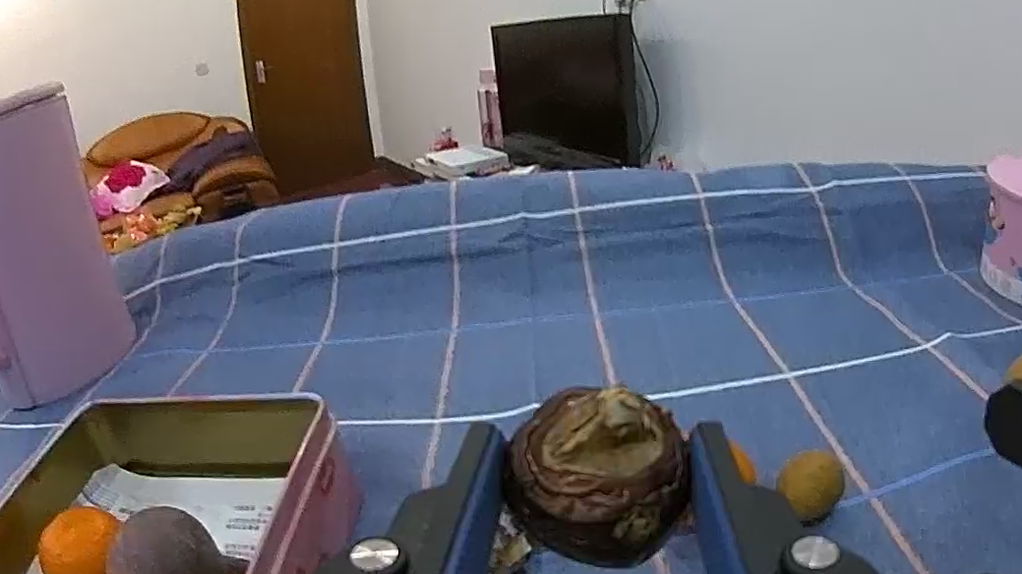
(1) After a 90-degree clockwise rotation of the image, is the purple fruit near (160, 549) positioned above or below the dark brown wrinkled fruit near (598, 469)?
Solution: above
(2) Does nudging the dark brown wrinkled fruit near (598, 469) on its right side, as the camera sees it, move it farther or closer, relative to the purple fruit near (160, 549)?
Solution: closer
